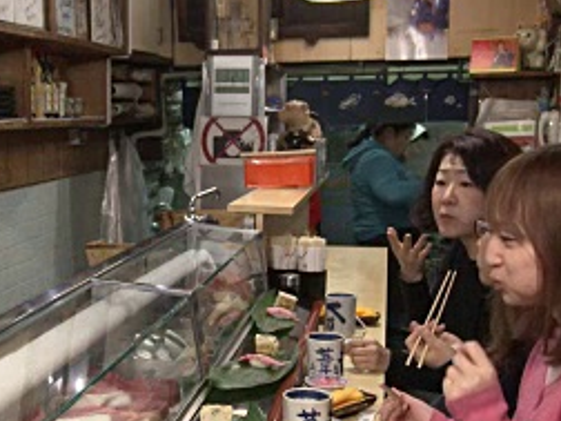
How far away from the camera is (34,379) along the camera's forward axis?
5.27ft

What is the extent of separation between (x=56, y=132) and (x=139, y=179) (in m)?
1.20

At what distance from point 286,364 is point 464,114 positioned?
233 inches

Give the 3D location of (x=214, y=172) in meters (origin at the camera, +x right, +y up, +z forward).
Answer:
(-0.49, 0.28, 6.72)

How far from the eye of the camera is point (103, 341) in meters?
1.93

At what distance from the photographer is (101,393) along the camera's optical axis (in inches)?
70.5

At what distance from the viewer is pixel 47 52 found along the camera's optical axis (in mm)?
5465

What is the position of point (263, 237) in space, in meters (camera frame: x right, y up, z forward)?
(-0.07, -0.11, 3.66)

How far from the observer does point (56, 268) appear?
5.93m

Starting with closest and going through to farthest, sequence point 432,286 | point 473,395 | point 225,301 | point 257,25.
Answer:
point 473,395 < point 225,301 < point 432,286 < point 257,25

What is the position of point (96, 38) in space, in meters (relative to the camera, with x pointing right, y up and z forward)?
(-1.17, 1.09, 5.74)

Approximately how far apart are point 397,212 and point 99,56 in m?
2.37

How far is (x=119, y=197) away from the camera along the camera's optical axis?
6.69 m

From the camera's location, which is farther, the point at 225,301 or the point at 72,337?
the point at 225,301

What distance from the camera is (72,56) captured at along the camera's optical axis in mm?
5962

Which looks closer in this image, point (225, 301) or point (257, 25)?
point (225, 301)

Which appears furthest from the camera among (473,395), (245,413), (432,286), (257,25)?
(257,25)

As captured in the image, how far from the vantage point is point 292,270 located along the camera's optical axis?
3.74 meters

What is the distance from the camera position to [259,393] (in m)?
2.37

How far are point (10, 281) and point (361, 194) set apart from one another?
8.93ft

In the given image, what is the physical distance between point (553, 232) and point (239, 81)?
4.94m

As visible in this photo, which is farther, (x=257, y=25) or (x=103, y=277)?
(x=257, y=25)

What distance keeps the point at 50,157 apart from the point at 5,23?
62.1 inches
